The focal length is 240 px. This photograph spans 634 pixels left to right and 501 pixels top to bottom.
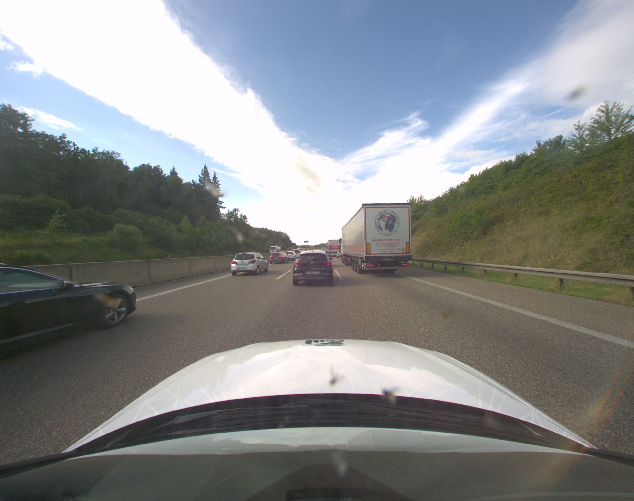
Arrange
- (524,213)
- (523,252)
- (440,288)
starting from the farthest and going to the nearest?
(524,213)
(523,252)
(440,288)

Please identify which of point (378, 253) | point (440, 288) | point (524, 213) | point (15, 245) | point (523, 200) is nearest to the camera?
point (440, 288)

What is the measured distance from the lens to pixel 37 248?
85.4 feet

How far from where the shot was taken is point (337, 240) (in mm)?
54964

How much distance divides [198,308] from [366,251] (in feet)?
28.1

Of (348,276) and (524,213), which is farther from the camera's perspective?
(524,213)

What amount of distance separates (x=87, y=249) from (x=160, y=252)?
12.0 meters

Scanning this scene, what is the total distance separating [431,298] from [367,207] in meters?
6.54

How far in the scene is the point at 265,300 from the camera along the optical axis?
7.44 m

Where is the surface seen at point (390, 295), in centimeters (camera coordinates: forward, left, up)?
(786, -228, -153)

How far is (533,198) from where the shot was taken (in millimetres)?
21617

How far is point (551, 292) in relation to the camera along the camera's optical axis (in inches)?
316

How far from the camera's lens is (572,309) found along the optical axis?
5770 millimetres

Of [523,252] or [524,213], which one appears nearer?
[523,252]

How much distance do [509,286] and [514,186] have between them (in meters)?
27.7

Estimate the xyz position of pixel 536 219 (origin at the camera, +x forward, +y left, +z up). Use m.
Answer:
(18.72, -16.97, 2.30)

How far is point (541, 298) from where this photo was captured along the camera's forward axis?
23.0ft

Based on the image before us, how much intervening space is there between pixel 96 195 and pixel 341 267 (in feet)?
268

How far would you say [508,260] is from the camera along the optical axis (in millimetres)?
15439

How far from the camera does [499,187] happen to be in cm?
3269

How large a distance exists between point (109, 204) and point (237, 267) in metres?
68.7

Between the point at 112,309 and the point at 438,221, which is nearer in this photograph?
the point at 112,309

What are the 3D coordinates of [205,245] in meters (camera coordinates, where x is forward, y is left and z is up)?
(61.44, 29.96, 0.92)
